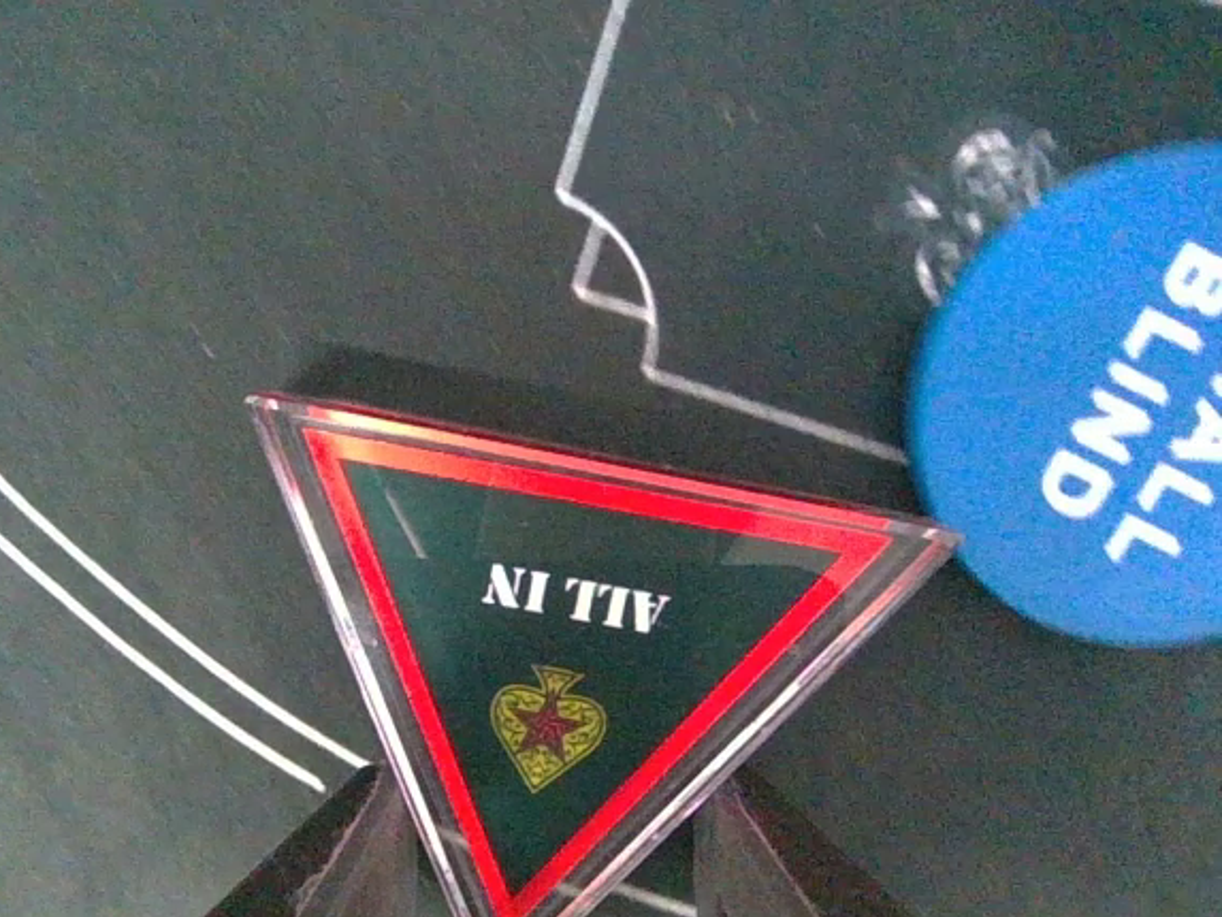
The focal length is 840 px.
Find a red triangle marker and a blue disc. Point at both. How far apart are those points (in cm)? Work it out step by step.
Red triangle marker: at (579, 634), depth ≈ 8.5 cm
Blue disc: at (1063, 427), depth ≈ 8.2 cm
Offset in the image plane ≈ 5.2 cm
Depth offset = 8.5 − 8.2 = 0.3 cm
Distance = √(offset in the image plane² + depth offset²) = √(5.2² + 0.3²) = 5.2 cm
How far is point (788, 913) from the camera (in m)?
0.064
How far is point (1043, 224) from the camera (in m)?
0.080
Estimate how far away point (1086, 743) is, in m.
0.091
